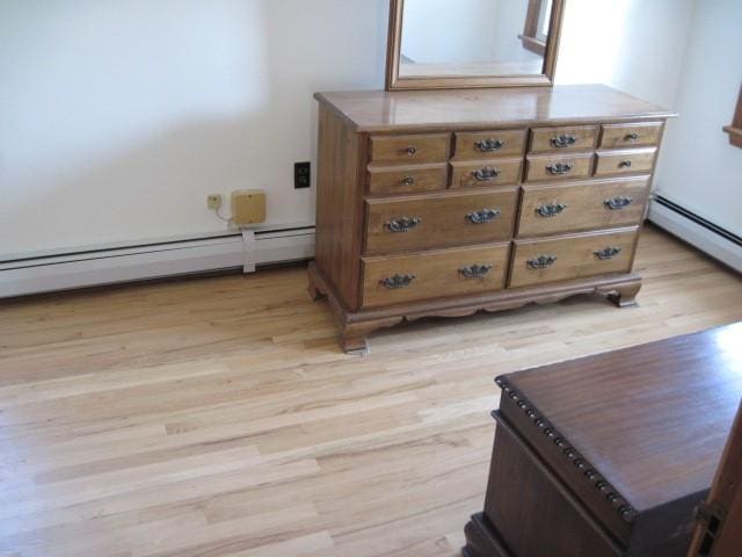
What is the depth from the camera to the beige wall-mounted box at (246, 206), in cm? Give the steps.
Edges: (248, 190), (248, 226)
Actual span across the line of sight ~ 14.3 cm
Apparent span = 226 - 190 = 36 px
Focal length ~ 780 px
Distance from the camera = focal length * actual span / apparent span = 780 * 14.3 / 36 = 309.8 cm
